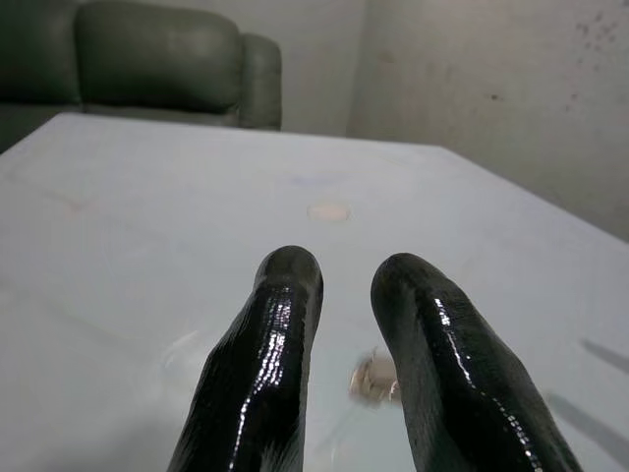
From where the picture was taken, the keys at [375, 379] is about 253 millimetres away.
From where the picture was taken, the point at [187, 291] is about 306 millimetres away.
From where the picture was taken, the point at [91, 216] is about 390 millimetres away.
From where the picture was taken, the point at [98, 256] is about 333 millimetres away.
